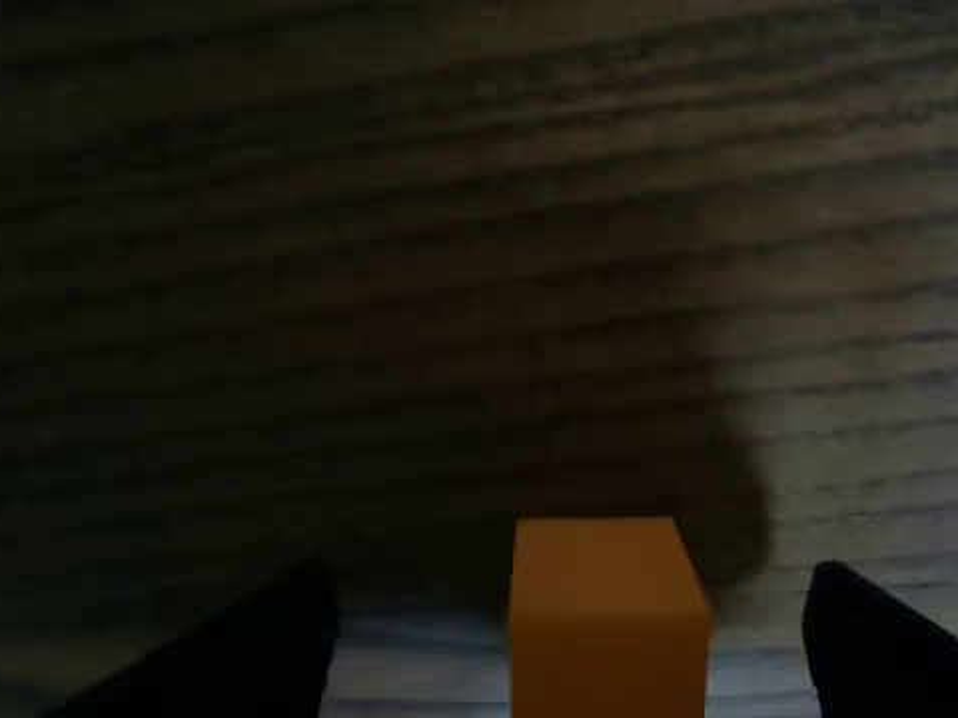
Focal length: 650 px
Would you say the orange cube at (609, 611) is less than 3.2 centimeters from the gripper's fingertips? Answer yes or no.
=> yes
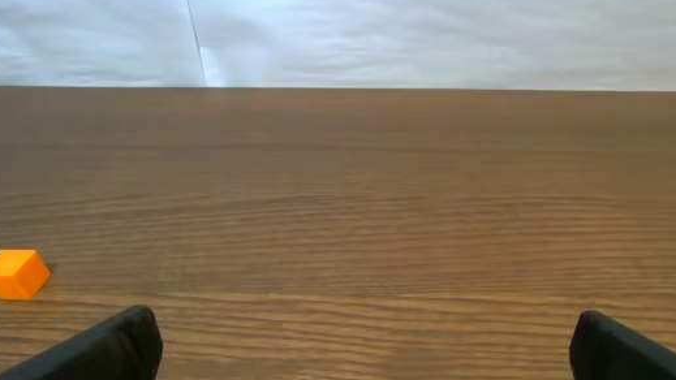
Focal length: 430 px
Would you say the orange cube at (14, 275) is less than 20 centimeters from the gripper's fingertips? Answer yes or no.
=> no
